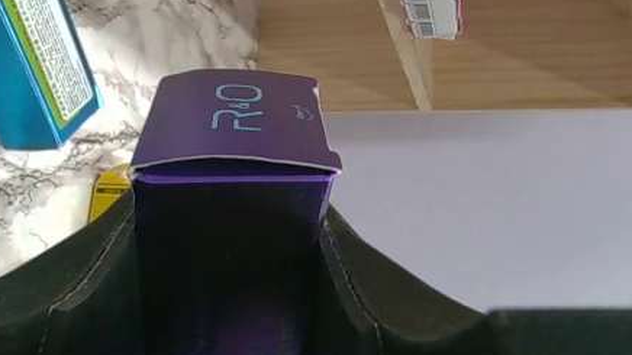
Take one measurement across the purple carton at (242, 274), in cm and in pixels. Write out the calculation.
True size ~ 2.9 cm
Endpoints: (141, 274), (316, 274)
Size in pixels = 316 - 141 = 175 px
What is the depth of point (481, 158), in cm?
72.2
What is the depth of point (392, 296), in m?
0.08
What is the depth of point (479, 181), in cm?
71.8
